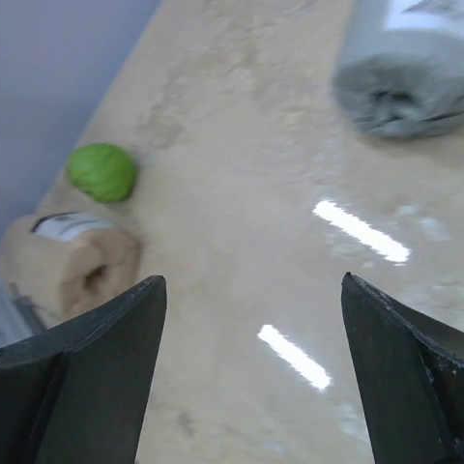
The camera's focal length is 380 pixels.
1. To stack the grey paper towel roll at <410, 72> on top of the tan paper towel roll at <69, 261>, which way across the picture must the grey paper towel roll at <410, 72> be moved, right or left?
left
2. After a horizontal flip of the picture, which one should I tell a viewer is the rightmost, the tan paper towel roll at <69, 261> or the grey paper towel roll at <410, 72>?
the tan paper towel roll
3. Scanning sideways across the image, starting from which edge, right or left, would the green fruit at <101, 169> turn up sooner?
left
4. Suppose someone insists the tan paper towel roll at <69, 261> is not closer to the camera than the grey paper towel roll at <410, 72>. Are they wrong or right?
right
